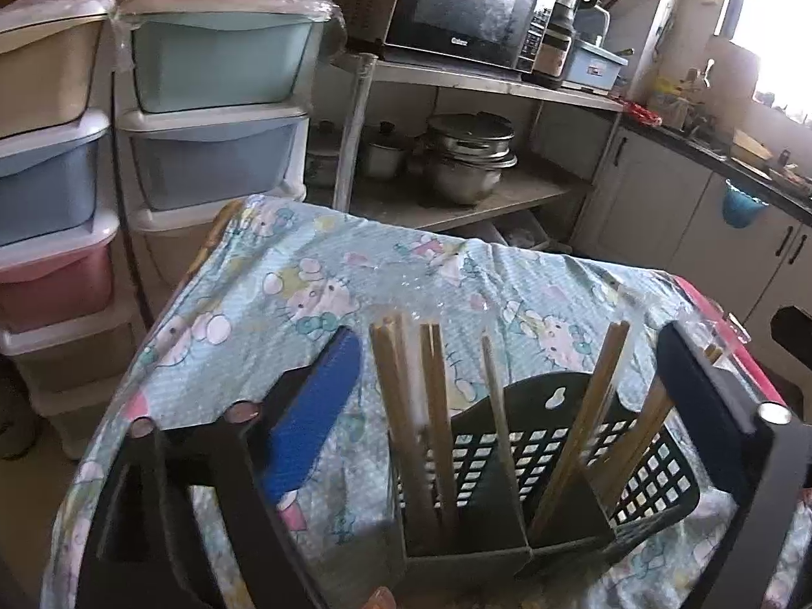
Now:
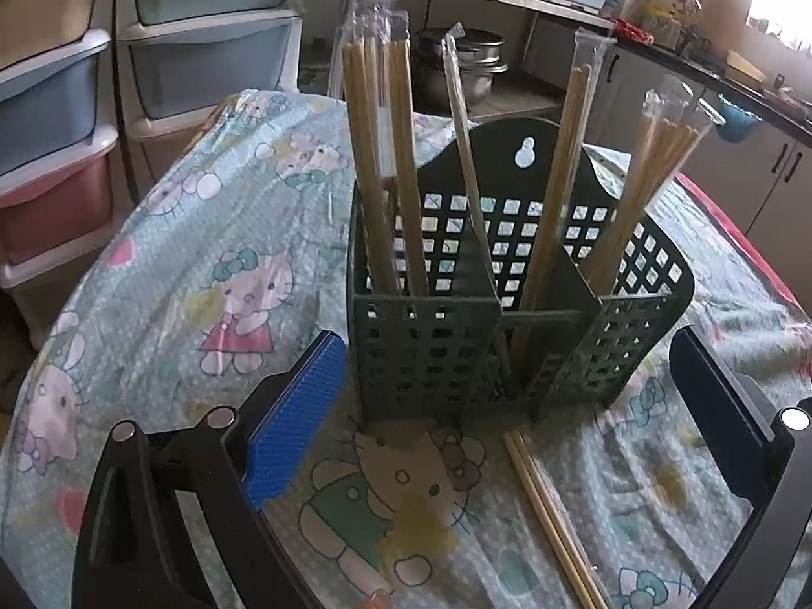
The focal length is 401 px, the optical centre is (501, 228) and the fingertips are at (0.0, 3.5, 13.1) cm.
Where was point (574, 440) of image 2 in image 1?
[581, 598]
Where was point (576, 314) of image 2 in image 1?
[590, 540]
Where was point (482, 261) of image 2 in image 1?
[510, 498]
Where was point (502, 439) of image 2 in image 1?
[519, 605]
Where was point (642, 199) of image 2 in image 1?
[662, 415]
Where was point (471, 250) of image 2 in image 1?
[499, 485]
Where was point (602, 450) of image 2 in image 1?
[605, 603]
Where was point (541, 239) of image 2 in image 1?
[564, 459]
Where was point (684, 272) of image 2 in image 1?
[692, 485]
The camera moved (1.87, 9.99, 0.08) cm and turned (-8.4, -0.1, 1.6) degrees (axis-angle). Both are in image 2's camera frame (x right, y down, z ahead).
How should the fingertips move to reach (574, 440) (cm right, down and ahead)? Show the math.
Same point in image 1: (581, 598)
Lens distortion: too large to triangulate
Depth by eye ~ 22.6 cm
Right of the camera ~ 4.7 cm
Down from the camera ~ 13.5 cm
Offset = (right, down, depth) - fingertips = (4.7, 13.5, 22.6) - (0.0, 3.5, 13.1) = (4.7, 10.0, 9.5) cm
Between the fingers? no
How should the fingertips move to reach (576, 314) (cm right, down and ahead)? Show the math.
Same point in image 1: (590, 540)
Lens distortion: too large to triangulate
Depth by eye ~ 18.4 cm
Right of the camera = (x - centre x) * depth / focal length = (576 - 501) * 18.4 / 401 = 3.4 cm
Down from the camera = (y - centre y) * depth / focal length = (314 - 228) * 18.4 / 401 = 3.9 cm
Offset = (right, down, depth) - fingertips = (3.4, 3.9, 18.4) - (0.0, 3.5, 13.1) = (3.4, 0.4, 5.3) cm
Between the fingers? no
